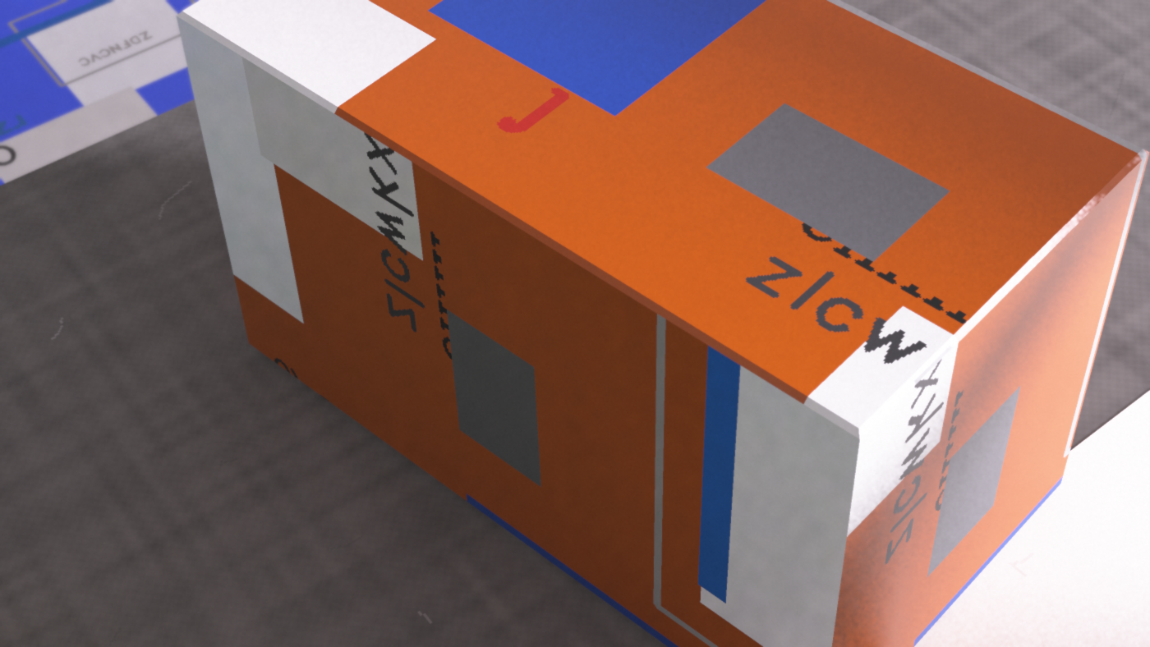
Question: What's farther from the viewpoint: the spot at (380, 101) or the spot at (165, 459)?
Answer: spot at (165, 459)

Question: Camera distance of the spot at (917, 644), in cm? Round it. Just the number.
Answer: 30

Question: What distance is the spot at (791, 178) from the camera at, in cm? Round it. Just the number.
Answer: 26

